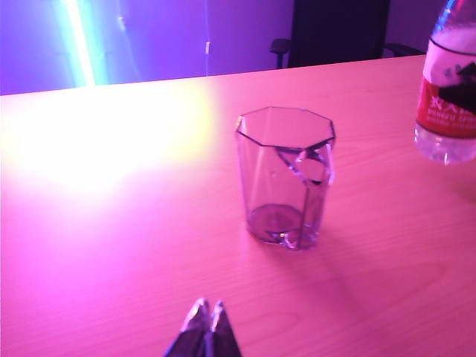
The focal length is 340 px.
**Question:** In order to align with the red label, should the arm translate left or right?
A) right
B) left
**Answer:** A

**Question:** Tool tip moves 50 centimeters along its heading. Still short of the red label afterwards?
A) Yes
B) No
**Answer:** B

